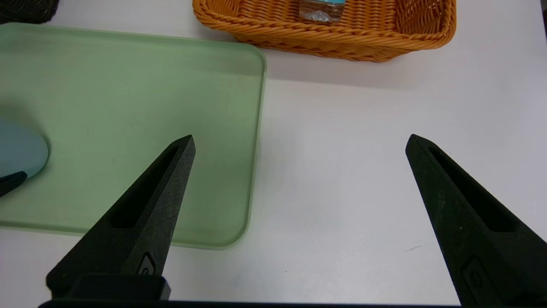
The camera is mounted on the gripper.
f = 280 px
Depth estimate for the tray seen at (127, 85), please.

The picture puts the tray seen at (127, 85) at a depth of 37.1 centimetres.

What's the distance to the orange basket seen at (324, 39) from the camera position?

Judging by eye, the orange basket seen at (324, 39) is 30.2 centimetres from the camera.

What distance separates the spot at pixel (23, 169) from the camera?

The spot at pixel (23, 169) is at a depth of 31.1 centimetres.

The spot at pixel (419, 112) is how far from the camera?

From the lens, the spot at pixel (419, 112) is about 37.3 centimetres away.

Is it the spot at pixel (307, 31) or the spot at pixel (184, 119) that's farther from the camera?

Looking at the spot at pixel (307, 31) and the spot at pixel (184, 119), the one further back is the spot at pixel (184, 119).

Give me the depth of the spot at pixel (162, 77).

The spot at pixel (162, 77) sits 37.5 centimetres from the camera.

